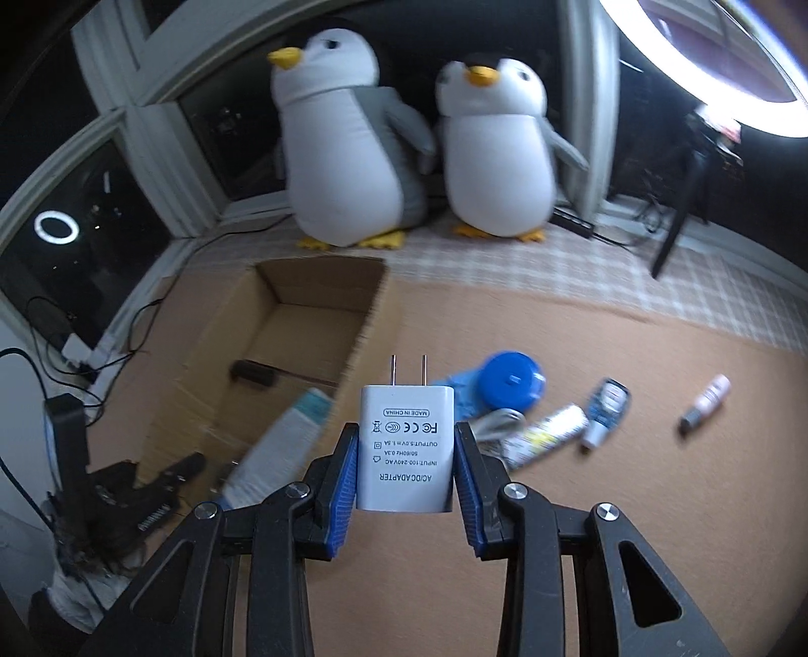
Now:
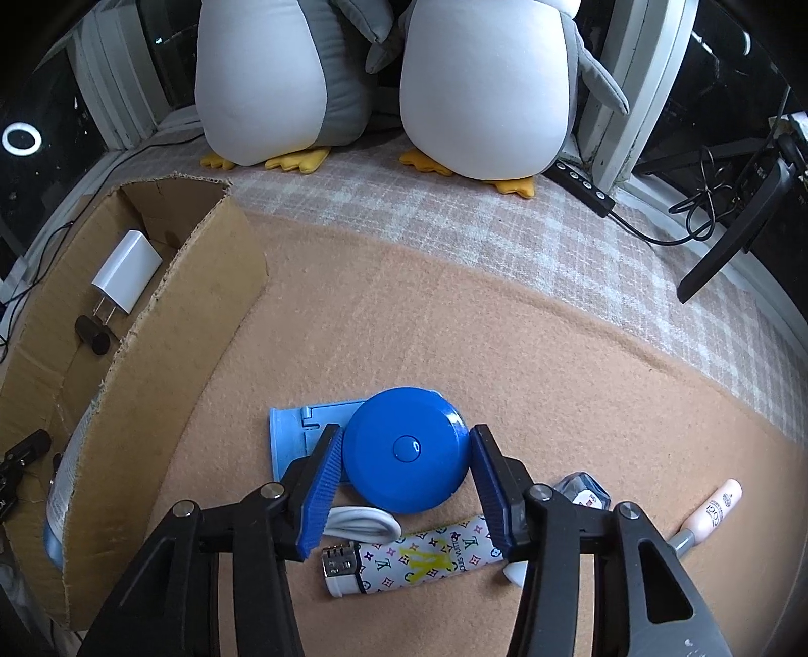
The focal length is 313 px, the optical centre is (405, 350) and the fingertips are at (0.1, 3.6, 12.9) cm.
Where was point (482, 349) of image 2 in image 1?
[535, 331]
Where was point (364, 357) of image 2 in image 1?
[474, 347]
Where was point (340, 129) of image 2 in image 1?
[413, 215]
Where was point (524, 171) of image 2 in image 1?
[534, 226]
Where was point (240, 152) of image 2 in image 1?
[340, 237]
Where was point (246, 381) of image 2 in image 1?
[409, 372]
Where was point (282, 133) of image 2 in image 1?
[374, 222]
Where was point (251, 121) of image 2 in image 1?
[352, 215]
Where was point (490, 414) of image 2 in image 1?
[548, 361]
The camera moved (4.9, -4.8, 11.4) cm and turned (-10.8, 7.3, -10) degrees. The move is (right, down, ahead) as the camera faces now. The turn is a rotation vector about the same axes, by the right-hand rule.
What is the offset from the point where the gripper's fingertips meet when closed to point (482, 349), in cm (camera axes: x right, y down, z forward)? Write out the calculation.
Match in image 1: (535, 331)
Lens distortion: small
Without the rotation = (535, 331) rotated by (10.8, -7.3, 10) degrees = (499, 292)
Shift in y = 292 - 349 = -57 px
Pixels from centre = 292 - 350 = -58 px
Depth = (focal length * move down - pixels from centre * move ahead) / shift = (313 * (-4.8) - (-58) * 11.4) / (-57) = (-1502.4 - (-661.2)) / (-57) = -841.2 / (-57) = 14.8 cm
Right of the camera = (x - centre x) * depth / focal length = (482 - 405) * 14.8 / 313 = 3.6 cm
Down from the camera = (y - centre y) * depth / focal length = (349 - 350) * 14.8 / 313 = 0.0 cm
From the fingertips = (right, down, depth) - fingertips = (3.6, 0.0, 14.8) - (0.1, 3.6, 12.9) = (3.5, -3.6, 1.9) cm
Is that point where the fingertips would close? no
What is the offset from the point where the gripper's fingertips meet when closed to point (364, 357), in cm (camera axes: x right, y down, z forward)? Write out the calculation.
Match in image 1: (474, 347)
Lens distortion: small
Without the rotation = (474, 347) rotated by (10.8, -7.3, 10) degrees = (439, 297)
Shift in x = 439 - 364 = 75 px
Pixels from centre = 439 - 405 = 34 px
Depth = (focal length * move right - pixels from centre * move ahead) / shift = (313 * 4.9 - 34 * 11.4) / 75 = (1533.7 - 387.6) / 75 = 1146.1 / 75 = 15.3 cm
Right of the camera = (x - centre x) * depth / focal length = (364 - 405) * 15.3 / 313 = -2.0 cm
Down from the camera = (y - centre y) * depth / focal length = (357 - 350) * 15.3 / 313 = 0.3 cm
From the fingertips = (right, down, depth) - fingertips = (-2.0, 0.3, 15.3) - (0.1, 3.6, 12.9) = (-2.1, -3.3, 2.4) cm
Is that point where the fingertips would close? no
